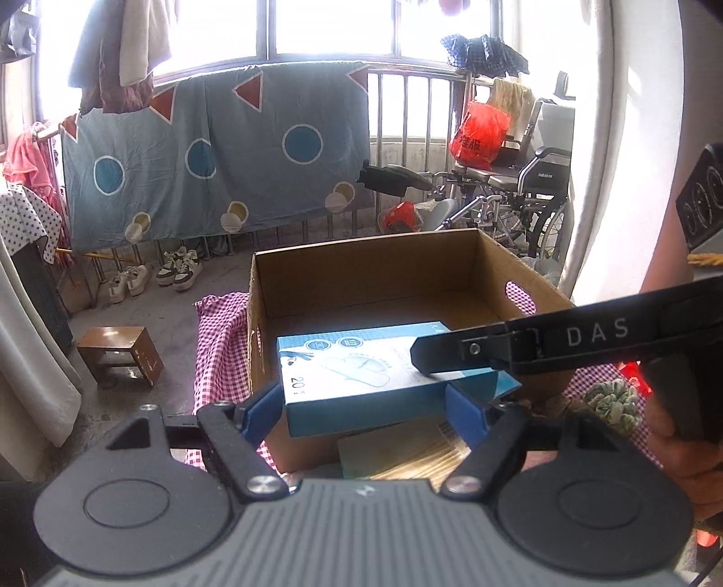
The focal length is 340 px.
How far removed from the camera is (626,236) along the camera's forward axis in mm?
866

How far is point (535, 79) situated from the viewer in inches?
61.65

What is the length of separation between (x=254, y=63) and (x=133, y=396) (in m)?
1.79

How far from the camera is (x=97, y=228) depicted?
5.084 ft

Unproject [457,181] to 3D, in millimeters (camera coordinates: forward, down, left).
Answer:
(1607, -628, -469)

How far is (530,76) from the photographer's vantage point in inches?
62.84

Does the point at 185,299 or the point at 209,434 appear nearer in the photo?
the point at 209,434

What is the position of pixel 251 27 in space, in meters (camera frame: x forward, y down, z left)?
(1.373, -1.603, 0.667)

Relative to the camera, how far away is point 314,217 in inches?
72.72

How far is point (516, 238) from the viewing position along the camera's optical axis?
137.1 cm

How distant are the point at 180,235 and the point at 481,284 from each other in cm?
171.6

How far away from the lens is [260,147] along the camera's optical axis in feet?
5.05

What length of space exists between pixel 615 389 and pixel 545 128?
1.60 metres

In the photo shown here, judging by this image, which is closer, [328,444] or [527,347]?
[527,347]

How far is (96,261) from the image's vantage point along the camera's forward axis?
5.542ft

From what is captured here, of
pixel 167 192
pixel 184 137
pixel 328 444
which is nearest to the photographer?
pixel 328 444

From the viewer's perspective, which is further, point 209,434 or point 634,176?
point 634,176

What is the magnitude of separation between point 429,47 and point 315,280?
210.5 centimetres

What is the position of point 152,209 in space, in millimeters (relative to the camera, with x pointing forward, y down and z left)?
(1576, -533, 1209)

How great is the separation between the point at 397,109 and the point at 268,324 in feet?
5.60

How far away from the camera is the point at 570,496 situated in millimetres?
47

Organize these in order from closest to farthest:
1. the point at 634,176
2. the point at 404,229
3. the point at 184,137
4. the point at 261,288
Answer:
the point at 261,288, the point at 634,176, the point at 404,229, the point at 184,137

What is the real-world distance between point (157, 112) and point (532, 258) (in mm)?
2002
